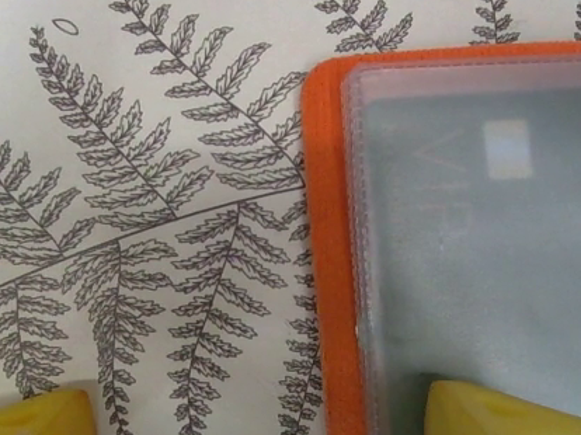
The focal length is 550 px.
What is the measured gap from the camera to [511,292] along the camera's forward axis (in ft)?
0.34

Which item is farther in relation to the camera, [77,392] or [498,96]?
[498,96]

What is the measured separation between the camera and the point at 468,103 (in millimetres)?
108

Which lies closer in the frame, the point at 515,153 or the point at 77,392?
the point at 77,392

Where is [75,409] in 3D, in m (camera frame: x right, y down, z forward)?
(-0.034, 0.030, 0.084)

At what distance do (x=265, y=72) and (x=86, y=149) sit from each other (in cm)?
3.7

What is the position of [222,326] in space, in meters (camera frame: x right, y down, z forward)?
(-0.013, 0.020, 0.099)

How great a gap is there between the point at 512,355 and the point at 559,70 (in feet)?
0.18

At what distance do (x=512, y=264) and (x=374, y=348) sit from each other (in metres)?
0.03

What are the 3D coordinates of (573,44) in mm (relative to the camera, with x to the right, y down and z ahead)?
(56, -34, 111)

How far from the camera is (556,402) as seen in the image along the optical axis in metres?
0.10

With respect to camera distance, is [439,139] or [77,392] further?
[439,139]

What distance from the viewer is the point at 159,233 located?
9.9 centimetres

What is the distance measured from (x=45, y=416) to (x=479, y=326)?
75 mm

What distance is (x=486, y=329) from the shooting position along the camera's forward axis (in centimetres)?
10.3

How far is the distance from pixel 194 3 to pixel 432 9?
0.158 feet

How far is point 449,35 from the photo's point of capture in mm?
113

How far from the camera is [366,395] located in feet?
0.32

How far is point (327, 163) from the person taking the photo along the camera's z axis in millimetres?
103

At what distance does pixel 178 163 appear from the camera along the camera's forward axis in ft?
0.33
